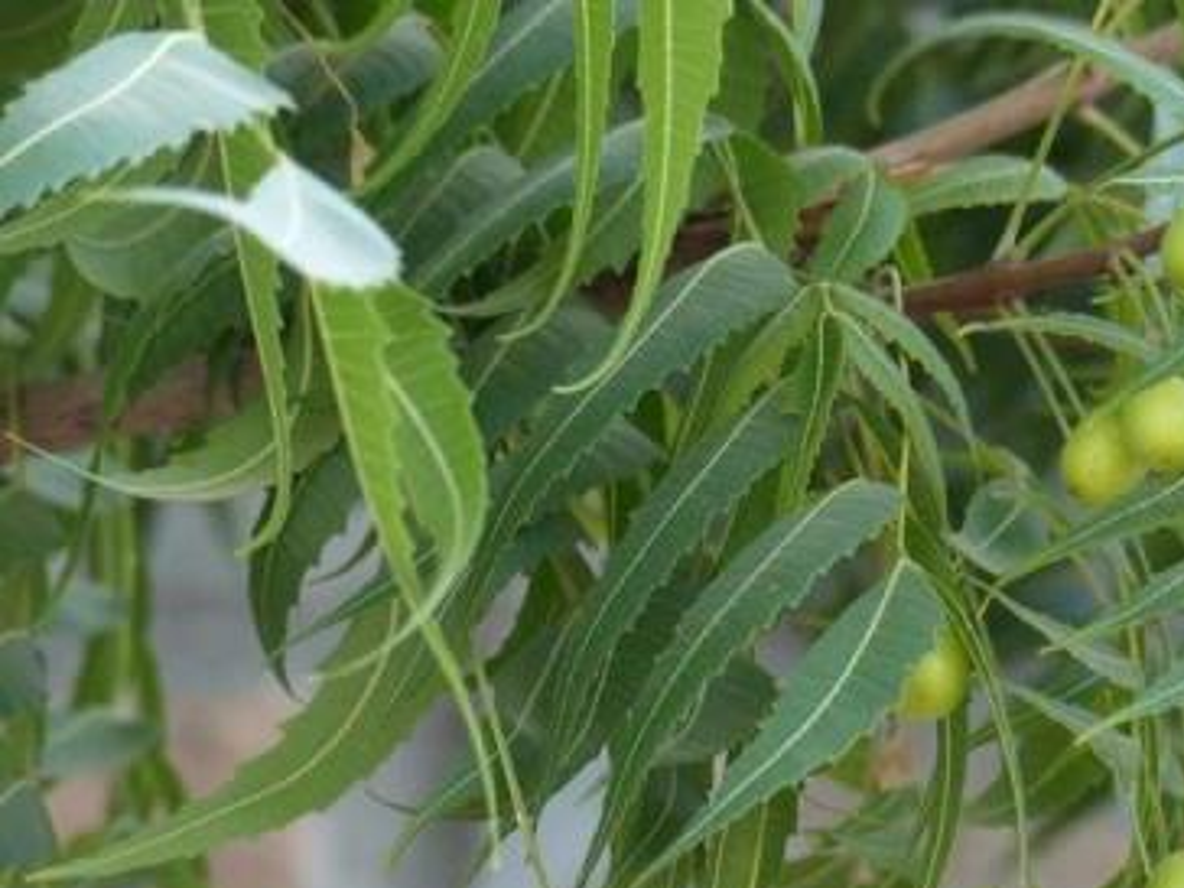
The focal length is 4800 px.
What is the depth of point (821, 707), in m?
0.552
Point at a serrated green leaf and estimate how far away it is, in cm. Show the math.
Pixel: (297, 756)
Opposite edges: (43, 879), (430, 658)
Size in the image = sqrt((430 - 43)^2 + (879 - 658)^2) = 446 px
Real size ≈ 5.6 cm
Distance from the camera = focal length * real size / size in the image = 4800 * 5.6 / 446 = 60.3 cm
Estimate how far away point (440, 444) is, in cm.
48.3
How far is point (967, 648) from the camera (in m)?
0.581
